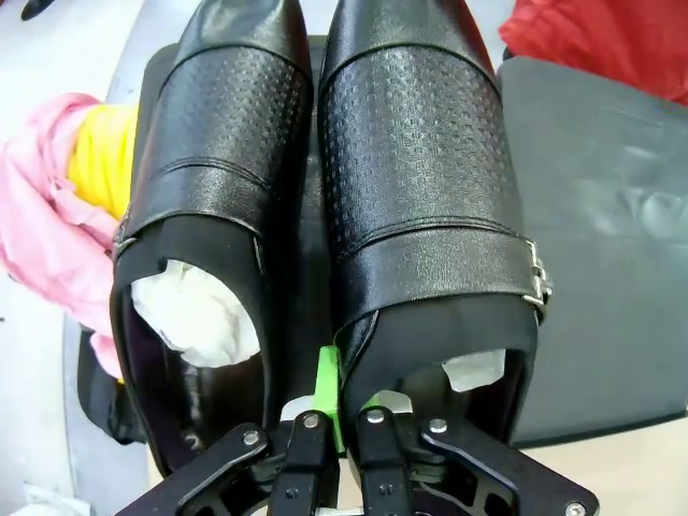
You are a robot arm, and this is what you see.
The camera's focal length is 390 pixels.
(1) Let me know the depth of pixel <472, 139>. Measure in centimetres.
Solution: 13.0 cm
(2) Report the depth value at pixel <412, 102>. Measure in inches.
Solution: 5.2 in
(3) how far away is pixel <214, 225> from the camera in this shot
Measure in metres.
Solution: 0.125 m
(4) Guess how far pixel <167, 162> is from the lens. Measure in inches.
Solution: 5.3 in
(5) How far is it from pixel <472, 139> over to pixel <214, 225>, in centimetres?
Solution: 9.5 cm
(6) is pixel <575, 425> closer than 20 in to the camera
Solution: Yep
